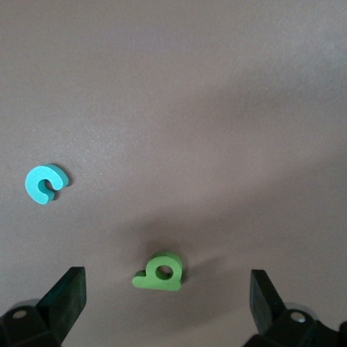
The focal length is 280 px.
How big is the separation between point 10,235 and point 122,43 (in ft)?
0.490

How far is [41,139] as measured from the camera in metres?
0.185

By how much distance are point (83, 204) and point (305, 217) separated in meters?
0.146

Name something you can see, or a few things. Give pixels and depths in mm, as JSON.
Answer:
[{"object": "green letter", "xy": [161, 273], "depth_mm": 189}]

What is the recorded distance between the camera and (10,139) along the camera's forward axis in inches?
7.37

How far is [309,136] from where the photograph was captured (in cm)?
16.8

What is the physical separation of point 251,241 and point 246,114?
82 mm

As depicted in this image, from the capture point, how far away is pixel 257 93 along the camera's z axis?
167mm

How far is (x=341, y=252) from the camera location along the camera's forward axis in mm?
177

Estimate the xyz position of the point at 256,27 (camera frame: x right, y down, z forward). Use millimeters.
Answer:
(48, -85, 161)

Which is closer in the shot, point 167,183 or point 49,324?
point 49,324

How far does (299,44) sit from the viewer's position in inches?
6.31

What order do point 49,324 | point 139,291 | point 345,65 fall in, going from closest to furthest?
point 49,324
point 345,65
point 139,291

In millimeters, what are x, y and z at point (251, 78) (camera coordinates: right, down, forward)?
(47, -57, 166)

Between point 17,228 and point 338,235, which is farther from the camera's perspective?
point 17,228

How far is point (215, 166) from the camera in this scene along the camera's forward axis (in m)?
0.177

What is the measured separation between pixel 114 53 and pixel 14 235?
0.462 feet

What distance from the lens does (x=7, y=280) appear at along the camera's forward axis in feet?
0.670
